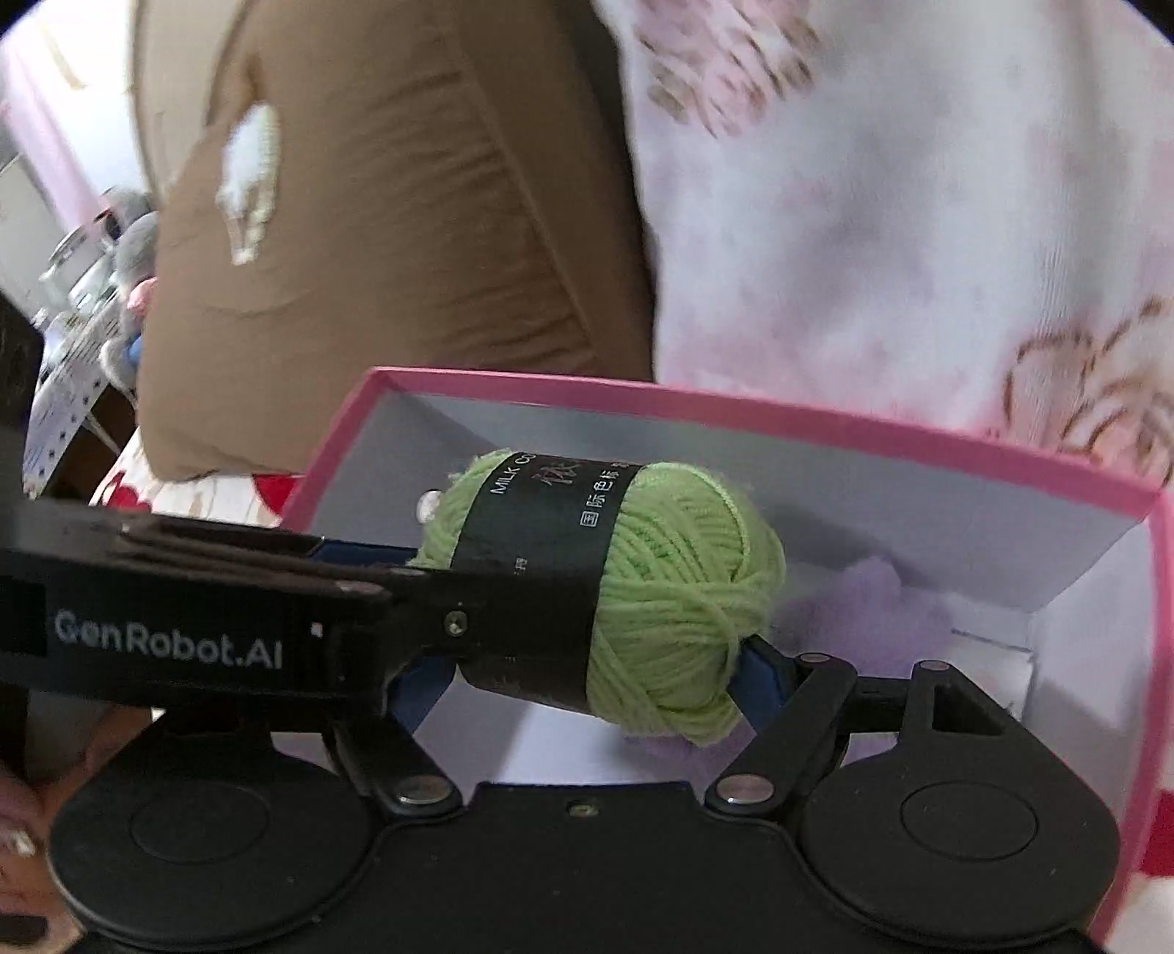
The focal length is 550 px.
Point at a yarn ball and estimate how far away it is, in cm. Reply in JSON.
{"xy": [695, 568], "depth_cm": 12.2}
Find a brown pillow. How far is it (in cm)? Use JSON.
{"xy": [454, 220], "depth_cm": 19.7}
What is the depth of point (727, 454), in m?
0.162
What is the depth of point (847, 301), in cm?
14.4
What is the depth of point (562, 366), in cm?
23.0
